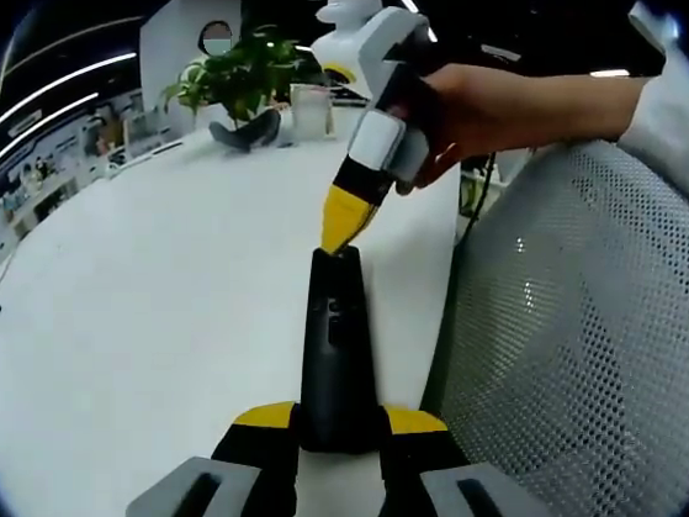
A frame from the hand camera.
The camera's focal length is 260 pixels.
Please report the distance between the lens and point (218, 161).
[A] 0.889 m
[B] 0.493 m
=> B
Please report the distance between the lens and point (468, 252).
[A] 0.210 m
[B] 0.372 m
[C] 0.658 m
=> A
Please report the distance between the lens and point (249, 144).
[A] 0.509 m
[B] 0.238 m
[C] 2.325 m
[D] 1.088 m
=> A
